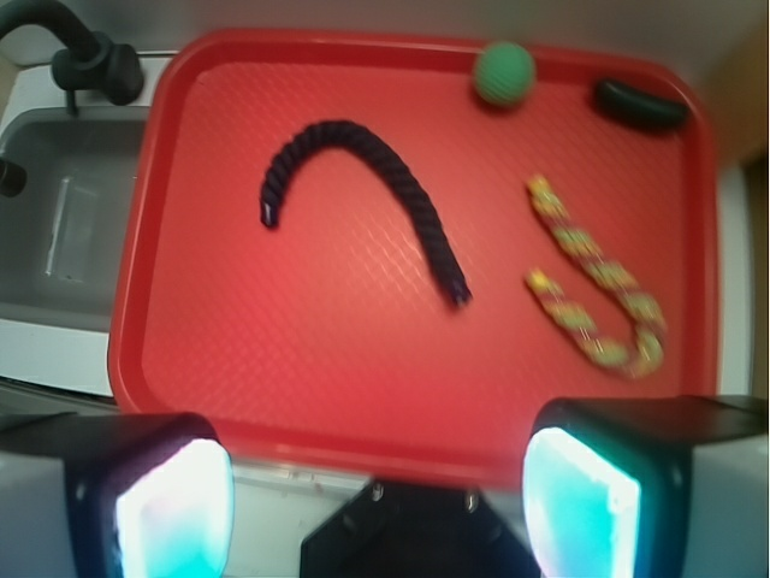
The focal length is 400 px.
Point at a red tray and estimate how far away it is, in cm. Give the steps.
Position in the image: (311, 336)
Edge pixels: (128, 234), (716, 285)
Size in pixels = sqrt((716 - 128)**2 + (285 - 234)**2) = 590 px
Real size ~ 40.0 cm
Distance = focal length * real size / size in pixels = 400 * 40.0 / 590 = 27.1 cm
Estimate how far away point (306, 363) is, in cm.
27.0
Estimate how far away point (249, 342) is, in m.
0.274
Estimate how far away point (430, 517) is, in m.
0.241
